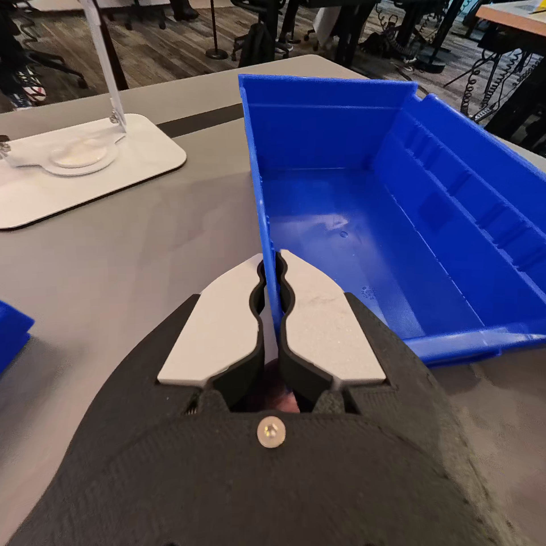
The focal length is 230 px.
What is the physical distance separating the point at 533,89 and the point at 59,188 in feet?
5.974

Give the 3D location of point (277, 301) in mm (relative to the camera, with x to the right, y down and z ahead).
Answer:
(2, 14, 110)

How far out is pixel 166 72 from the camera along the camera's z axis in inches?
86.38

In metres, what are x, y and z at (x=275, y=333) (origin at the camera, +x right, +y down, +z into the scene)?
(0.001, 0.029, 0.109)

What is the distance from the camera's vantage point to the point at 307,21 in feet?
11.816

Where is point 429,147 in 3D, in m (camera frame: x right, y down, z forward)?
(0.171, -0.137, 0.251)

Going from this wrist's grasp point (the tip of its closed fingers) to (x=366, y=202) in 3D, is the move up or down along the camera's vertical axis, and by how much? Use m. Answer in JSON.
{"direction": "up", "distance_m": 0.082}

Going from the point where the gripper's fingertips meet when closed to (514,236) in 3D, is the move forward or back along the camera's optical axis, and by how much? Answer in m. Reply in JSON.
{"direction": "forward", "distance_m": 0.039}

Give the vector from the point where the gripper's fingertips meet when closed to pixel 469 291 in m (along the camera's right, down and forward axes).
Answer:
(0.186, 0.028, 0.074)

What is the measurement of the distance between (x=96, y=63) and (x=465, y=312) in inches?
131.47

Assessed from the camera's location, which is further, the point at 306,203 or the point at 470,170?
the point at 306,203

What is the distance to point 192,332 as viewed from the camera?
7.6 centimetres

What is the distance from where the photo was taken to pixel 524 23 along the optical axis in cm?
95.6

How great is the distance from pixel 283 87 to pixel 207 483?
0.321 m

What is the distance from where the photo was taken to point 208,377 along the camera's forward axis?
6.3cm

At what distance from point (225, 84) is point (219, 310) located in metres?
0.553

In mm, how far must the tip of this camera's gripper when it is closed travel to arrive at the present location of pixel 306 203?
172

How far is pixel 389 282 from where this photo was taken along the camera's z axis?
0.760ft

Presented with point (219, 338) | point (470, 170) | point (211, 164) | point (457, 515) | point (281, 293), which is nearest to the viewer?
point (457, 515)

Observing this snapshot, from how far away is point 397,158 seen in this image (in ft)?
0.964

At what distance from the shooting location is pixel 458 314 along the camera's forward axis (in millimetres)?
213

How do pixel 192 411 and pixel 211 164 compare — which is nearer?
pixel 192 411

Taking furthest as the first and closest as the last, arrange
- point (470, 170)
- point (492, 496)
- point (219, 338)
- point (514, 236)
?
point (470, 170), point (514, 236), point (492, 496), point (219, 338)

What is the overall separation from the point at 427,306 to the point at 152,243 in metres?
0.281

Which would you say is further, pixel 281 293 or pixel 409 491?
pixel 281 293

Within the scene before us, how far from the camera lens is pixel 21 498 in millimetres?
134

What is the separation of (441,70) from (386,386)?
4408 millimetres
